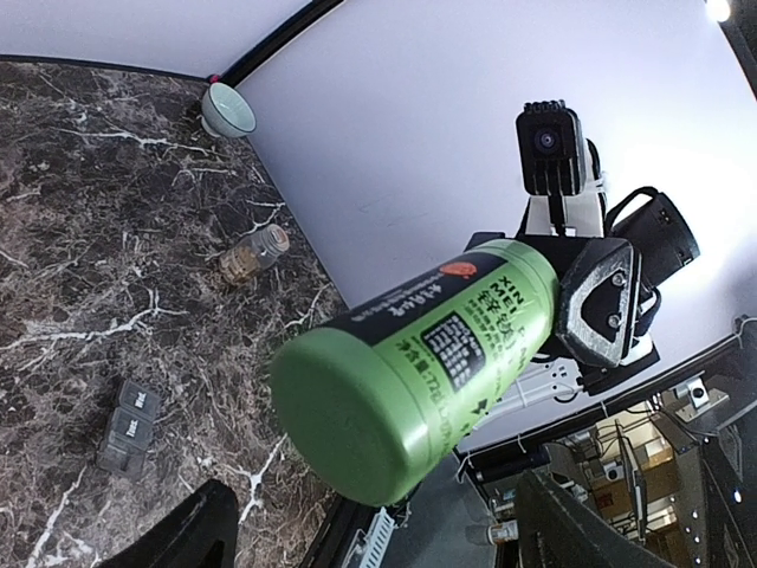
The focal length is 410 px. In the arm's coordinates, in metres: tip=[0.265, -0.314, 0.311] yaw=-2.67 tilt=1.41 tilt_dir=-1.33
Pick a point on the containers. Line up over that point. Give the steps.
Containers: pixel (128, 427)
Going straight down, the gripper lands at: (377, 500)
Gap right in the image ≈ 0.022 m, ignoring height (the point only appears left of the landing spot because of the viewpoint)
Gap up in the image ≈ 0.111 m
Image right, in the arm's axes = (cos(yaw), sin(yaw)) = (cos(-2.67), sin(-2.67)) = (-0.891, -0.454)
Image up, in the arm's axes = (-sin(yaw), cos(yaw)) = (0.454, -0.891)
Move = gap right × image right + gap up × image up = 0.022 × (-0.891, -0.454) + 0.111 × (0.454, -0.891) = (0.031, -0.109) m
New position = tip + move = (0.265, -0.314) + (0.031, -0.109) = (0.296, -0.423) m
Distance to move = √(0.031² + (-0.109)²) = 0.113 m
Lined up before the move (within 0.02 m)? 0.113 ≥ 0.02, so no
